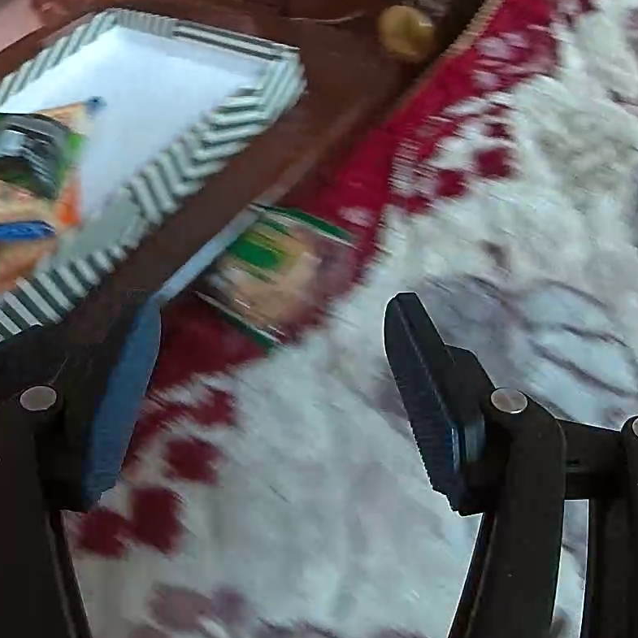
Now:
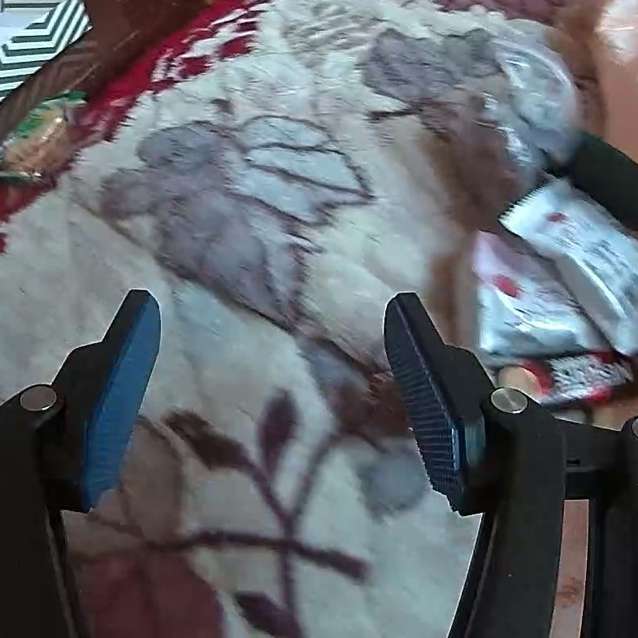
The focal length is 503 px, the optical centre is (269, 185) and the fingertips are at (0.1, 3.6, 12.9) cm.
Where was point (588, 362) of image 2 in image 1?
out of view
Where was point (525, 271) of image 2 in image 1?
out of view
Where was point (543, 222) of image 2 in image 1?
out of view
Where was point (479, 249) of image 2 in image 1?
out of view
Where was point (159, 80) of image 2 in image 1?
[407, 195]
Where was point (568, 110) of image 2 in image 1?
out of view
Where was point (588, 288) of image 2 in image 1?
out of view
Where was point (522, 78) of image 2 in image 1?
out of view
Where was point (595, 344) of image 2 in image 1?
out of view
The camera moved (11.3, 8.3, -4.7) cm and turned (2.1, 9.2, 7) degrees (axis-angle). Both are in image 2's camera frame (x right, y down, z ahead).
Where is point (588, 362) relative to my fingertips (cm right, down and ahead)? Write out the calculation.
In image 1: out of view, so can't triangulate
Depth ≈ 16.0 cm
Right of the camera ≈ 12.6 cm
Down from the camera ≈ 7.0 cm
From the fingertips = (right, down, depth) − fingertips = (12.6, 7.0, 16.0) − (0.1, 3.6, 12.9) = (12.5, 3.4, 3.1) cm
Would the fingertips close on that exact spot? no
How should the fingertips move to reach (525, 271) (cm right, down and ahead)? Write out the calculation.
In image 1: out of view, so can't triangulate
Depth ≈ 18.4 cm
Right of the camera ≈ 10.4 cm
Down from the camera ≈ 3.5 cm
From the fingertips = (right, down, depth) − fingertips = (10.4, 3.5, 18.4) − (0.1, 3.6, 12.9) = (10.3, -0.1, 5.5) cm
Would the fingertips close on that exact spot? no
